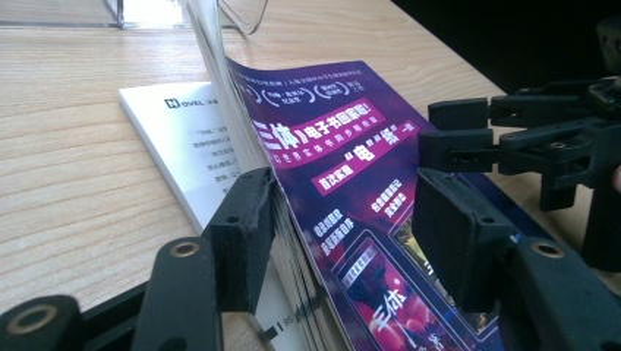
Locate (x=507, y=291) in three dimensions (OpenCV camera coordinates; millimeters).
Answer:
(42, 25, 67)

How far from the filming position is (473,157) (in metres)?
0.172

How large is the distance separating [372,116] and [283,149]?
3.13 inches

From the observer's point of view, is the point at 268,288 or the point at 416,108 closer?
the point at 268,288

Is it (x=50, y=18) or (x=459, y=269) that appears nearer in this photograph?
(x=459, y=269)

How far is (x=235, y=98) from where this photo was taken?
129mm

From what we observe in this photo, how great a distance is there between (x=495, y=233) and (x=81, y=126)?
0.527 ft

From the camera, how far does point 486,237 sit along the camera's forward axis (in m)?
0.069

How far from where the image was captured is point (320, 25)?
298 millimetres

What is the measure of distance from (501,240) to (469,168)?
117 millimetres

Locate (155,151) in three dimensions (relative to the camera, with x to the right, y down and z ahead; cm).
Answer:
(-6.8, -1.1, 13.9)

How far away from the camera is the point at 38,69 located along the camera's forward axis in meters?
0.149

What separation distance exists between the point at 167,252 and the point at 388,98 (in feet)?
0.677

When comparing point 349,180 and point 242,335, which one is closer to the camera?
point 242,335

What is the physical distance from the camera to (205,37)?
133 millimetres

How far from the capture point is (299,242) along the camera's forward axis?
0.310 feet

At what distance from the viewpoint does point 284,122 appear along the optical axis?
6.86 inches
